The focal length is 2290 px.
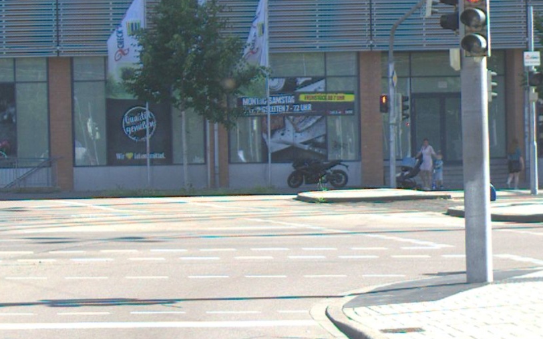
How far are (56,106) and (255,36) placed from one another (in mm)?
7306

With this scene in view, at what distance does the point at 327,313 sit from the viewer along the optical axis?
21450mm

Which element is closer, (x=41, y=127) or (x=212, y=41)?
(x=212, y=41)

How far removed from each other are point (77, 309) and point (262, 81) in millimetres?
49045

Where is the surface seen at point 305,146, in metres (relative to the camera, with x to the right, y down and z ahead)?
(1.19, -0.79, 79.19)

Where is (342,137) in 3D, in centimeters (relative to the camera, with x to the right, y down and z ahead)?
(247, -111, 7923)

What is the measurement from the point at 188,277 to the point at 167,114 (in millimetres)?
52896

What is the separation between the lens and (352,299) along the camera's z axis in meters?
23.6

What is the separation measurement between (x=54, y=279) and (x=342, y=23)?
53056mm

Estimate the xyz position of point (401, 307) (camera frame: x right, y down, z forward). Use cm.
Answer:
(124, 131, 2189)

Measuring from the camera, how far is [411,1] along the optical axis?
78.6 metres

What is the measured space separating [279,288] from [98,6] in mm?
54260

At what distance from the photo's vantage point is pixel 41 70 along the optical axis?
79096 millimetres

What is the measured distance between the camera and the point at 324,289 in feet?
81.7

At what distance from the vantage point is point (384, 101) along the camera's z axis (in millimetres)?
79194

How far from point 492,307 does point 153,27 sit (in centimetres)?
5580

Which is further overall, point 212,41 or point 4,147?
point 4,147

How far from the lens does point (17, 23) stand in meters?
78.4

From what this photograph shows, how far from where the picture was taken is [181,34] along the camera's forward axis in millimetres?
69361

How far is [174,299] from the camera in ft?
75.9
